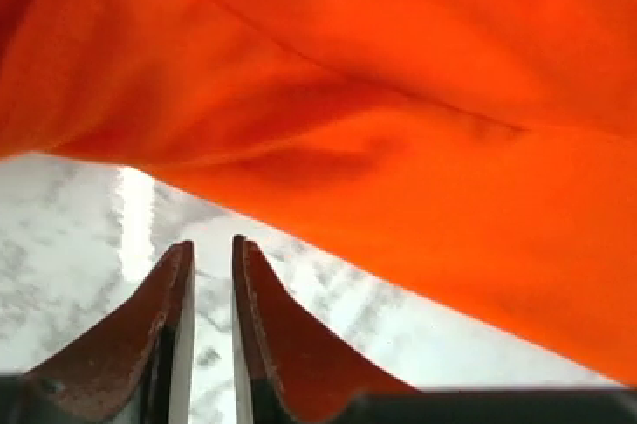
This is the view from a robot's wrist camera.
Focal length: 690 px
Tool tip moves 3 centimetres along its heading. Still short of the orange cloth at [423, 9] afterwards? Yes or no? Yes.
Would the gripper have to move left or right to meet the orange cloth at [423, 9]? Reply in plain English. The orange cloth at [423, 9] is positioned to the gripper's right.
